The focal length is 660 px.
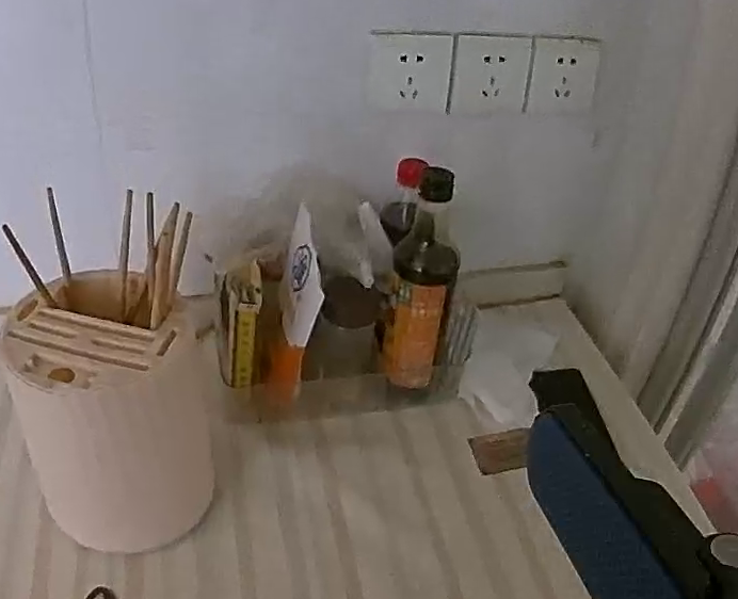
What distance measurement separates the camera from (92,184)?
615 mm

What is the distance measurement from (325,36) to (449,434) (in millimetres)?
410

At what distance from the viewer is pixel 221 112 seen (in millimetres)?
606

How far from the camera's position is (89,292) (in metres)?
0.493

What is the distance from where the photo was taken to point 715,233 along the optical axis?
2.188 feet

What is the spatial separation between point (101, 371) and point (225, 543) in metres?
0.213

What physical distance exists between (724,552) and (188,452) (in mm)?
459

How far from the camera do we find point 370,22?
58.8 cm

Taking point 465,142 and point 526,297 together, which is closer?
point 465,142

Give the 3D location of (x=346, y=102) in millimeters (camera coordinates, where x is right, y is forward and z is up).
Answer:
(-20, 634, 194)

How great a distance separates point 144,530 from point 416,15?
0.526 m

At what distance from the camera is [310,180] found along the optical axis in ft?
2.215

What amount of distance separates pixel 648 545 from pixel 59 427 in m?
0.414

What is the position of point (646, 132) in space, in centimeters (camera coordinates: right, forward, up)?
(33.0, 70.5, 18.2)

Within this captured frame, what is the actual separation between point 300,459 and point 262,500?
59mm

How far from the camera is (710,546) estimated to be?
0.265 ft

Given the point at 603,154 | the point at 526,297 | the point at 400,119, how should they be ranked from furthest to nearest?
the point at 526,297 > the point at 603,154 > the point at 400,119

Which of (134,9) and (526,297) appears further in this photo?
(526,297)

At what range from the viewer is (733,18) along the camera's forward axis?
1.811ft

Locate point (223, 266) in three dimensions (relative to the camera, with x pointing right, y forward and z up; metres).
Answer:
(-0.142, 0.634, 0.031)

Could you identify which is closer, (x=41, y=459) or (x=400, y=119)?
(x=41, y=459)

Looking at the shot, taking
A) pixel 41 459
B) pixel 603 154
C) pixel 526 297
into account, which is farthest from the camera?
pixel 526 297

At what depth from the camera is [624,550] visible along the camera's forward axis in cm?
8.7
